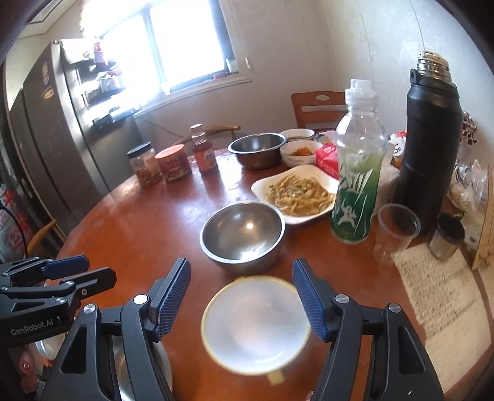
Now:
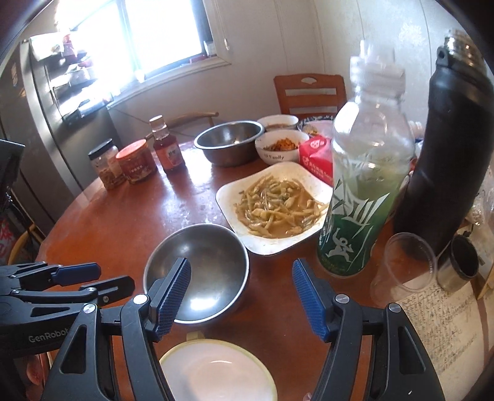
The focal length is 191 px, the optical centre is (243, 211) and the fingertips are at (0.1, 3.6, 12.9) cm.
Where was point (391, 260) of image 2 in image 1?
[386, 227]
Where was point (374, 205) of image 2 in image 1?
[365, 177]
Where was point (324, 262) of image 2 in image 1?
[337, 230]
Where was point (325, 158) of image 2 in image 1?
[335, 159]
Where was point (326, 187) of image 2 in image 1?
[336, 181]
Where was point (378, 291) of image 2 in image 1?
[380, 255]
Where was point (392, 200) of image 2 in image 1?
[377, 174]
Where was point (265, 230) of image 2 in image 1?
[291, 211]
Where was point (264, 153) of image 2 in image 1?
[287, 158]
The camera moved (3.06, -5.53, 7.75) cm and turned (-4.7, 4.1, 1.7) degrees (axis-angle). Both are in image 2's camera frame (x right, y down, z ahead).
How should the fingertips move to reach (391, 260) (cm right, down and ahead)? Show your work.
Same point in image 1: (386, 227)
Lens distortion: too large to triangulate
Estimated depth ≈ 14.6 cm
Right of the camera ≈ 14.9 cm
Down from the camera ≈ 5.0 cm
Offset = (right, down, depth) - fingertips = (14.9, 5.0, 14.6) - (0.1, 3.6, 12.9) = (14.8, 1.4, 1.7) cm
Is that point where the fingertips would close? no
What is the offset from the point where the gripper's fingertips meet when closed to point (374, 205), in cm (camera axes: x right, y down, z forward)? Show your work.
Same point in image 1: (365, 177)
Lens distortion: too large to triangulate
Estimated depth ≈ 12.0 cm
Right of the camera ≈ 9.9 cm
Down from the camera ≈ -0.4 cm
Offset = (right, down, depth) - fingertips = (9.9, -0.4, 12.0) - (0.1, 3.6, 12.9) = (9.8, -4.0, -0.9) cm
Is that point where the fingertips would close? no
